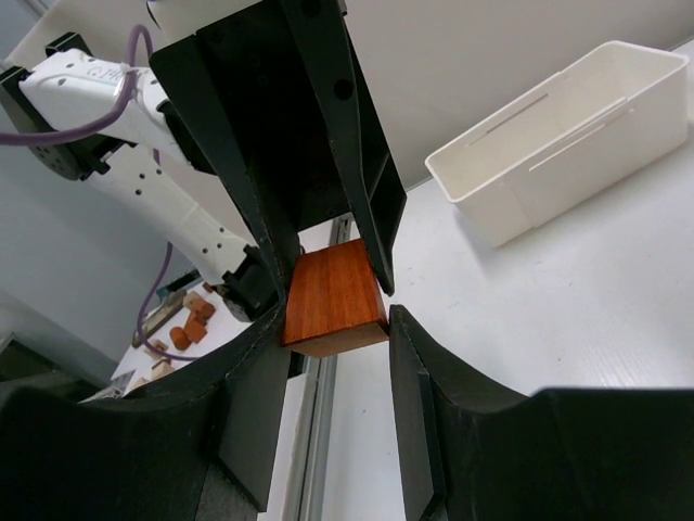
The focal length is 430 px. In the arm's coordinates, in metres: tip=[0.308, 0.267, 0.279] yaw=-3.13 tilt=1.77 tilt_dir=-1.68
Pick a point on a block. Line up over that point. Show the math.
Block: pixel (336, 312)
Going straight down, the gripper lands at: (339, 312)
Offset right in the image ≈ 0.004 m
Offset up in the image ≈ -0.009 m
Image right, in the arm's axes = (cos(yaw), sin(yaw)) = (cos(-3.13), sin(-3.13)) = (-1.000, -0.012)
Image up, in the arm's axes = (-sin(yaw), cos(yaw)) = (0.012, -1.000)
Move = offset right × image right + offset up × image up = 0.004 × (-1.000, -0.012) + (-0.009) × (0.012, -1.000) = (-0.004, 0.009) m
Target = tip + move = (0.308, 0.267) + (-0.004, 0.009) = (0.304, 0.276) m
Length of the move = √((-0.004)² + 0.009²) = 0.010 m
Lined up to begin with (within 0.02 m)? 0.010 < 0.02, so yes
